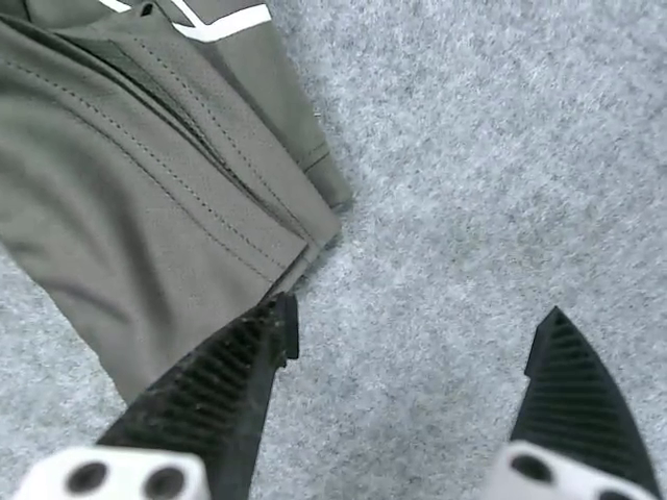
### Find out if point (281, 350) is farther than 0.05 meters from the camera
Answer yes or no.
Yes

### Where along the depth axis is point (88, 164), counting from the camera?
Its depth is about 0.180 meters.

### Can you estimate how far point (515, 294) is from point (281, 350)?
Roughly 0.121 meters in a straight line.

### Find the depth of point (497, 125).
Around 0.178 meters.

### Could you estimate how far point (362, 221) is from the camera?
About 0.189 meters from the camera.

### If I'm looking through this camera, how far away is point (245, 38)?
Close to 0.169 meters.

### What's the range from the camera to point (515, 294)?
Roughly 0.201 meters from the viewpoint.

### I need to know if point (63, 80) is closer than 0.09 meters to the camera. Answer yes or no.
No

